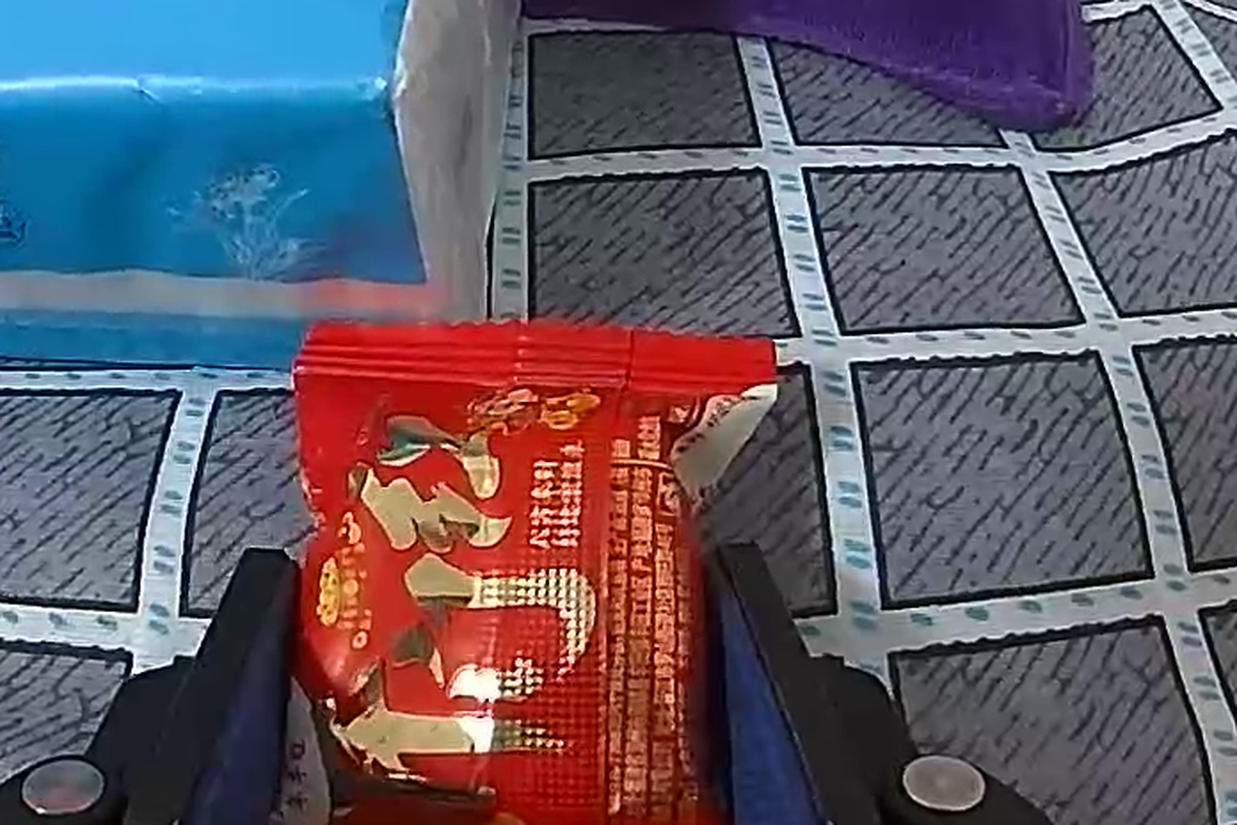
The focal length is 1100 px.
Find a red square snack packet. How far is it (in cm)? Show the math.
Pixel: (498, 601)
Opposite edges: (299, 620), (700, 645)
Apparent size = sqrt((700 - 299)^2 + (645 - 620)^2) = 402 px
Physical size ≈ 3.9 cm
Distance from the camera = focal length * physical size / apparent size = 1100 * 3.9 / 402 = 10.7 cm
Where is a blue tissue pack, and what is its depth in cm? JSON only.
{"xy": [134, 64], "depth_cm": 10.8}
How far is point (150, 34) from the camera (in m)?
0.109
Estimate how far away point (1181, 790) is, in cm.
9.7
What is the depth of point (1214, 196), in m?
0.149
